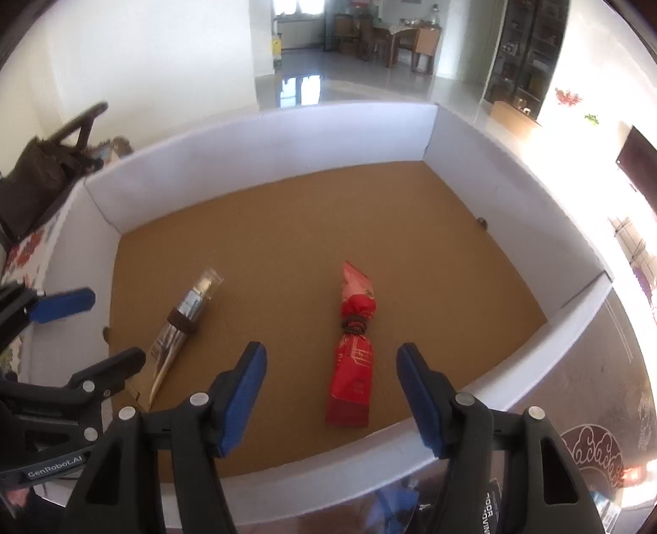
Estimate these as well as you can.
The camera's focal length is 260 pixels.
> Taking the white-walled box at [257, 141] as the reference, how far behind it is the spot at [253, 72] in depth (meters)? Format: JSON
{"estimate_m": 1.155}
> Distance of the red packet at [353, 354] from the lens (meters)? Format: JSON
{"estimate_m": 0.180}
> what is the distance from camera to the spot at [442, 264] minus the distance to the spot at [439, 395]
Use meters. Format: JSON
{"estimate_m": 0.187}
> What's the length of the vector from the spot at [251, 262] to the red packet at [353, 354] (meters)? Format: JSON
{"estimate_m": 0.135}
